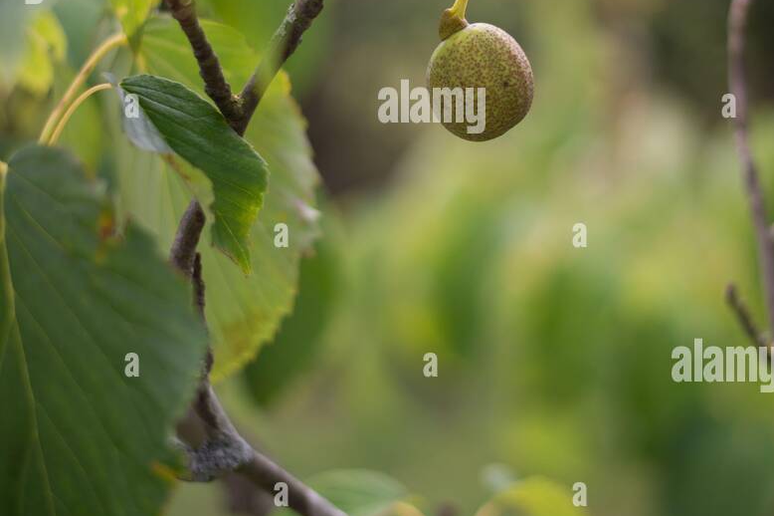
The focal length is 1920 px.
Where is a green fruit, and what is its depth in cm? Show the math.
Location: (483, 75)
Opposite edges: (466, 24), (499, 135)
Apparent span = √((499 - 466)² + (135 - 24)²) = 116 px
Real span ≈ 3.2 cm
Depth = focal length × real span / apparent span = 1920 × 3.2 / 116 = 53.0 cm
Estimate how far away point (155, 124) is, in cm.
49.0
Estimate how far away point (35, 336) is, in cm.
47.9
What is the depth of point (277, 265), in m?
0.61
